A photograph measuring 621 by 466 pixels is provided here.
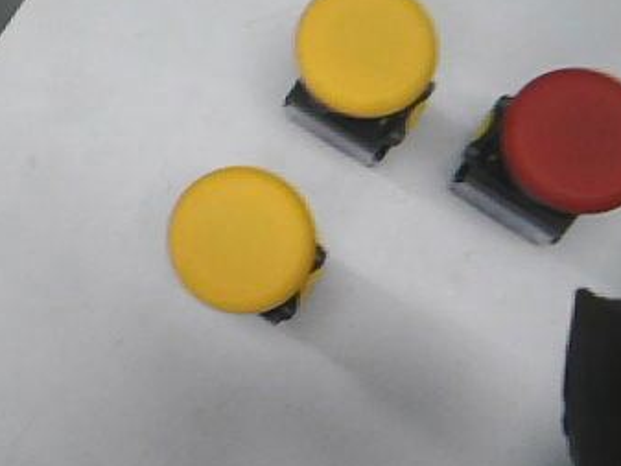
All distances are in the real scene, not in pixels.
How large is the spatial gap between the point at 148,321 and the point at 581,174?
145mm

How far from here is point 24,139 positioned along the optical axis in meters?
0.305

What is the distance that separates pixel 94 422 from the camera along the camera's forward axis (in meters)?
0.294

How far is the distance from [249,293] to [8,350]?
11.1cm

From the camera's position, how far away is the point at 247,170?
232 mm

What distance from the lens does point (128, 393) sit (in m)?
0.295

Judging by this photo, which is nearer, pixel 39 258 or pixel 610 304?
pixel 610 304

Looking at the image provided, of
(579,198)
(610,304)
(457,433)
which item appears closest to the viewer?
(610,304)

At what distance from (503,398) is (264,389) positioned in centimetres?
7.6

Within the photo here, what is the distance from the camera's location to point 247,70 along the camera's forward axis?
30.9 cm

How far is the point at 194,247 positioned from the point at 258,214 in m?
0.018

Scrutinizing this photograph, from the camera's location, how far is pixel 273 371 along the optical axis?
11.70 inches

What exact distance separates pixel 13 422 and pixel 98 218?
0.071 meters

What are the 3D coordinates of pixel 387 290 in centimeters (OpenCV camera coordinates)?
(2.5, 1.8, 30.1)

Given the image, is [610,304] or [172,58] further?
[172,58]

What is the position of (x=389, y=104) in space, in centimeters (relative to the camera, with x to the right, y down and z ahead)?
(2.1, -3.4, 23.4)

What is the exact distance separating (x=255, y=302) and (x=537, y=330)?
0.114 metres

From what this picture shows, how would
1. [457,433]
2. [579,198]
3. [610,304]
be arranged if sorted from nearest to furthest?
1. [610,304]
2. [579,198]
3. [457,433]

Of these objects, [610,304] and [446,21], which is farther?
[446,21]

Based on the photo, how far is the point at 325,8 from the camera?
0.776 feet

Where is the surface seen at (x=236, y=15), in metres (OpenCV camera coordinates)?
(-0.026, -0.076, 0.312)

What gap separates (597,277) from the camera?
302 mm

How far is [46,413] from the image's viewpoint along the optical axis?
29.4 centimetres
